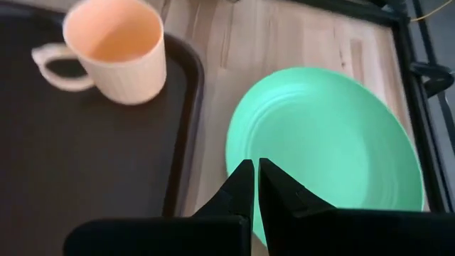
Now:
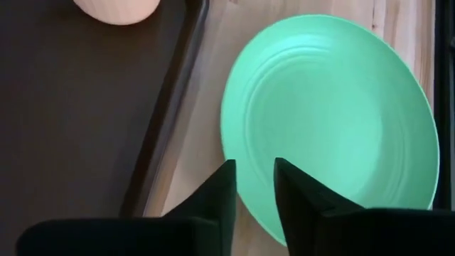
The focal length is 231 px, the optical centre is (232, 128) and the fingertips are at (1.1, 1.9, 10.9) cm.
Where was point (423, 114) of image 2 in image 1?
[401, 139]
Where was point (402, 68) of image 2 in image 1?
[375, 102]
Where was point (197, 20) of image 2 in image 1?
[197, 86]
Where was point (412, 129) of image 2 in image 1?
[394, 153]
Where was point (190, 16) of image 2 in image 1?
[192, 85]
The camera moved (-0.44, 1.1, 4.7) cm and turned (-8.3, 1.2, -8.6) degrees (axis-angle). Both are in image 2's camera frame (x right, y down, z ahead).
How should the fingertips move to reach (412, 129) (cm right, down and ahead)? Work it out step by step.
In image 1: (394, 153)
Lens distortion: small
Corrected for the turn = (394, 153) rotated by (8.3, -1.2, 8.6) degrees = (382, 142)
Shift in x = 382 - 412 = -30 px
Pixels from centre = 382 - 232 = 150 px
Depth = (focal length * move right - pixels from centre * move ahead) / shift = (231 * (-0.44) - 150 * 4.7) / (-30) = (-101.64 - 705) / (-30) = -806.64 / (-30) = 26.9 cm
Right of the camera ~ 21.3 cm
Down from the camera ~ 0.2 cm
Offset = (right, down, depth) - fingertips = (21.3, 0.2, 26.9) - (1.1, 1.9, 10.9) = (20.2, -1.7, 16.0) cm
Would the fingertips close on that exact spot? no
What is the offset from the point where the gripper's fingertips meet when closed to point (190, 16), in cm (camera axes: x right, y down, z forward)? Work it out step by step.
In image 1: (192, 85)
Lens distortion: small
Corrected for the turn = (192, 85) rotated by (8.3, -1.2, 8.6) degrees = (195, 43)
Shift in y = 43 - 16 = 27 px
Pixels from centre = 43 - 128 = -85 px
Depth = (focal length * move down - pixels from centre * move ahead) / shift = (231 * 1.1 - (-85) * 4.7) / 27 = (254.1 - (-399.5)) / 27 = 653.6 / 27 = 24.2 cm
Right of the camera = (x - centre x) * depth / focal length = (190 - 232) * 24.2 / 231 = -4.4 cm
Down from the camera = (y - centre y) * depth / focal length = (16 - 128) * 24.2 / 231 = -11.7 cm
Offset = (right, down, depth) - fingertips = (-4.4, -11.7, 24.2) - (1.1, 1.9, 10.9) = (-5.5, -13.6, 13.3) cm
Would the fingertips close on that exact spot? no
